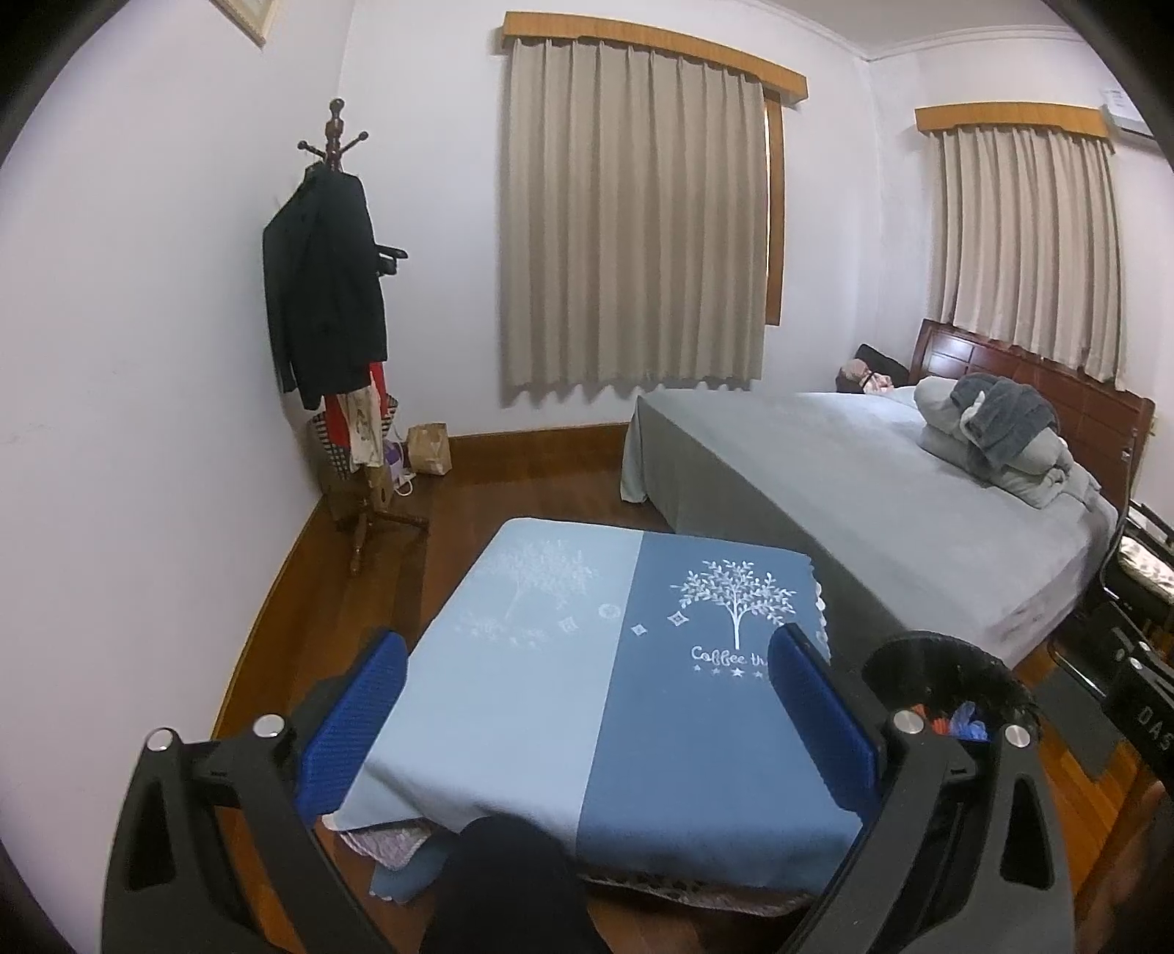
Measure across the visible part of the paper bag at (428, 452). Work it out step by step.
True span ≈ 26.6 cm
Opposite edges: (425, 424), (431, 473)
Span in the image = √((431 - 425)² + (473 - 424)²) = 49 px
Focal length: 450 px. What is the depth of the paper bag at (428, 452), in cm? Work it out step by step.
Distance from the camera = focal length × true span / span in the image = 450 × 26.6 / 49 = 244.3 cm
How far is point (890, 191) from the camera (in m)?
2.161
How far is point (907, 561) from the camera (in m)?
0.816
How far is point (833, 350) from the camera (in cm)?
275.4
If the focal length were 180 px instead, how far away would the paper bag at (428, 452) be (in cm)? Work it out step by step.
Distance from the camera = focal length × true span / span in the image = 180 × 26.6 / 49 = 97.7 cm
